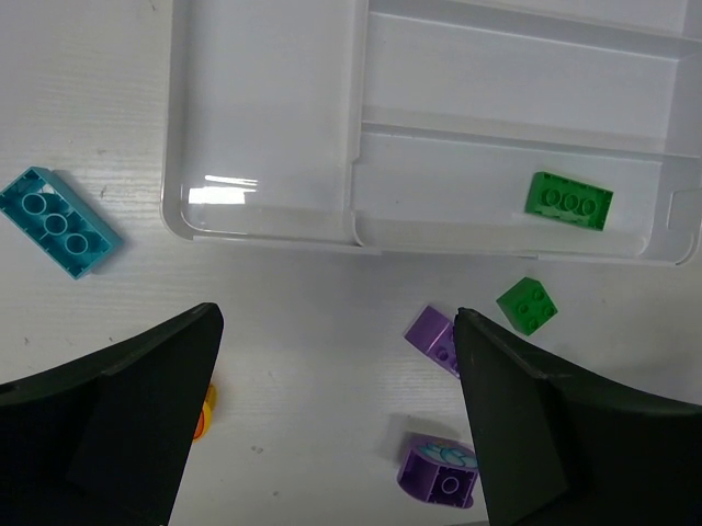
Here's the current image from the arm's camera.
Laterally, the white tray at pixel (x=263, y=132) lies away from the gripper tips by 5 cm to the left.
Ignoring sideways offset, the white tray at pixel (x=263, y=132) is ahead of the fingertips along the tool axis by 17 cm.
Looking down the gripper's axis, the fingertips are behind the green brick at pixel (x=567, y=202) by 16 cm.
To center on the green brick at pixel (x=567, y=202), the arm must translate right.
